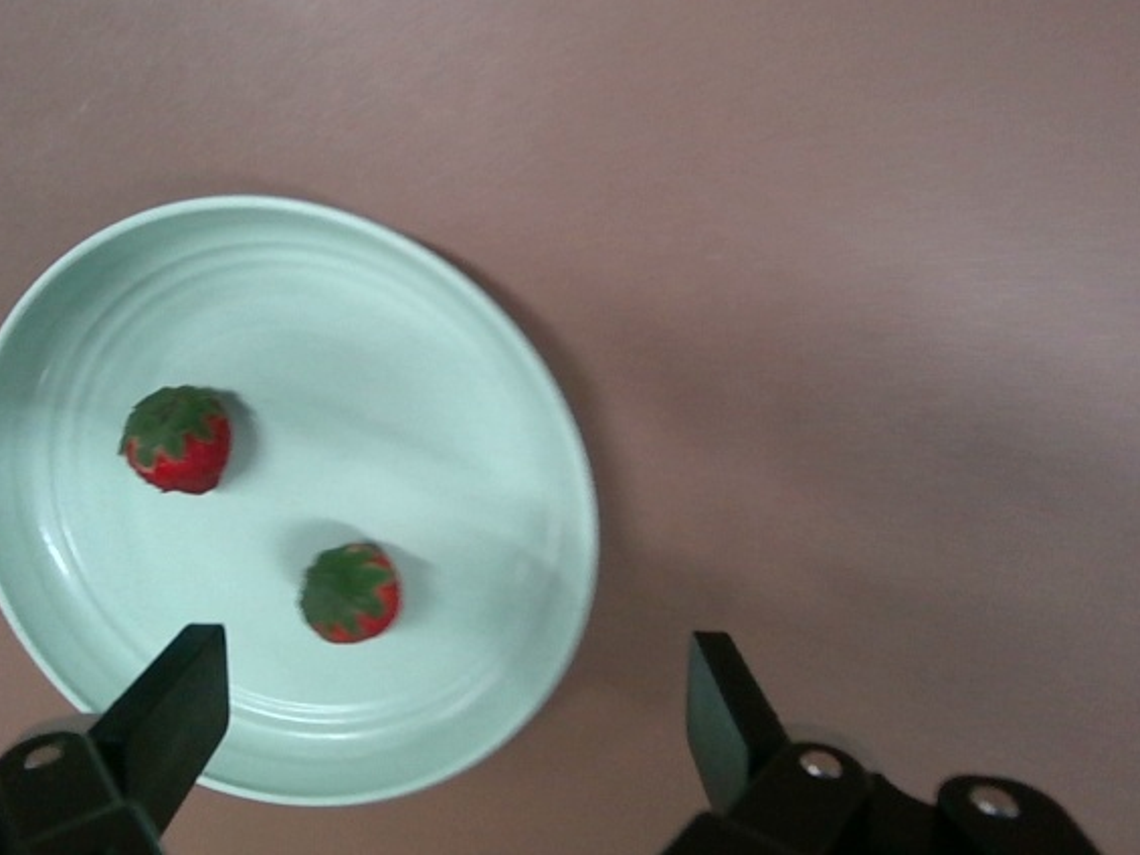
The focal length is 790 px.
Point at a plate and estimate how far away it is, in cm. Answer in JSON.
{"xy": [463, 389], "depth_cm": 24.3}
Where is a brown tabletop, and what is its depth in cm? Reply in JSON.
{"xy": [825, 186], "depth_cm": 22.4}
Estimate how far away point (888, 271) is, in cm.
22.8
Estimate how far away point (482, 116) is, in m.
0.229
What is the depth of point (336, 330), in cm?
24.5
